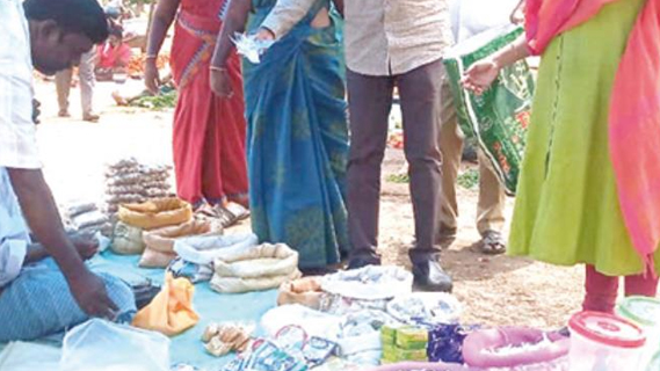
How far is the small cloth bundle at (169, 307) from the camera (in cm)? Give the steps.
Edges: (188, 279), (149, 330)
Real span ≈ 23.3 cm
Span in the image = √((188 - 149)² + (330 - 279)²) = 64 px
Focal length ≈ 900 px
Distance from the camera = focal length · real span / span in the image = 900 · 23.3 / 64 = 327.7 cm
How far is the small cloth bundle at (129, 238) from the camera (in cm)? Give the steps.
Edges: (109, 245), (144, 246)
Real span ≈ 16.3 cm
Span in the image = √((144 - 109)² + (246 - 245)²) = 35 px
Distance from the camera = focal length · real span / span in the image = 900 · 16.3 / 35 = 419.1 cm
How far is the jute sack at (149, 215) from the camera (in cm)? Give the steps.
Edges: (118, 220), (191, 207)
Real span ≈ 35.3 cm
Span in the image = √((191 - 118)² + (220 - 207)²) = 74 px
Distance from the camera = focal length · real span / span in the image = 900 · 35.3 / 74 = 429.3 cm
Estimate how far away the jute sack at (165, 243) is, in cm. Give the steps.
Edges: (142, 250), (212, 231)
Real span ≈ 32.3 cm
Span in the image = √((212 - 142)² + (250 - 231)²) = 73 px
Distance from the camera = focal length · real span / span in the image = 900 · 32.3 / 73 = 398.2 cm
